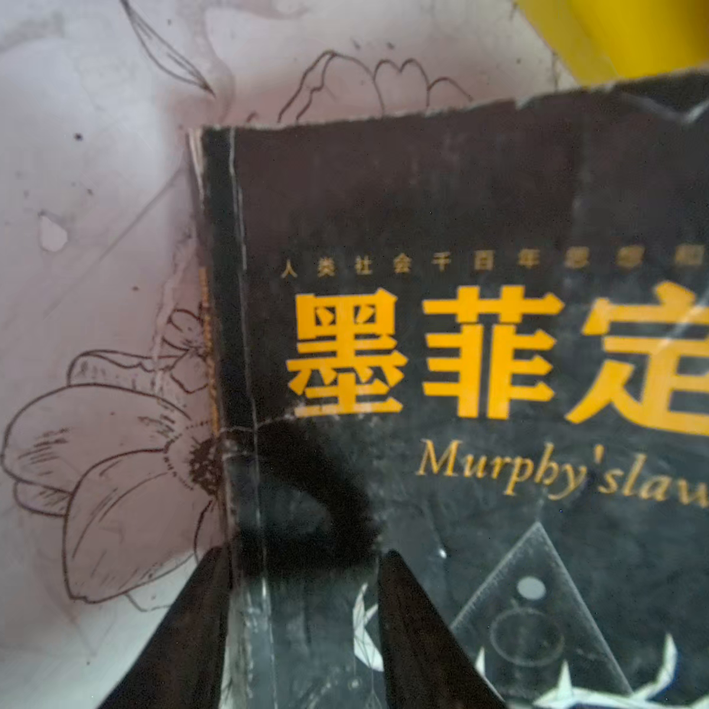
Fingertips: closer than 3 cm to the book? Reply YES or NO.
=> NO.
